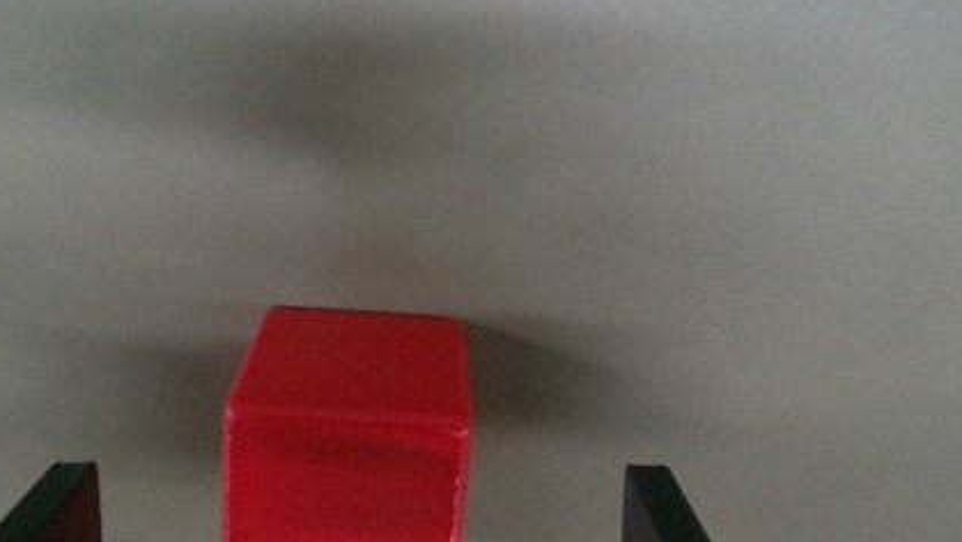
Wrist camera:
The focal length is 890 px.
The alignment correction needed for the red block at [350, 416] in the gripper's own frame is 0.4 cm to the left and 0.8 cm up.
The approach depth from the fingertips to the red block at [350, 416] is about 1.3 cm.
